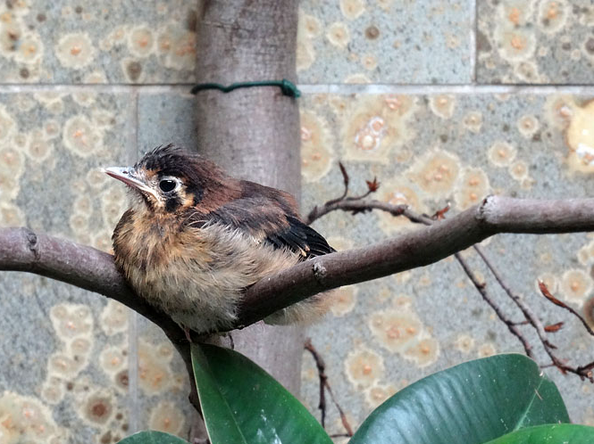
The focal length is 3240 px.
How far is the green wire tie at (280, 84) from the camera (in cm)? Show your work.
Opposite edges: (192, 87), (300, 90)
Actual size ~ 4.8 cm
Size in the image = sqrt((300 - 192)**2 + (90 - 87)**2) = 108 px
Distance = focal length * actual size / size in the image = 3240 * 4.8 / 108 = 144.0 cm
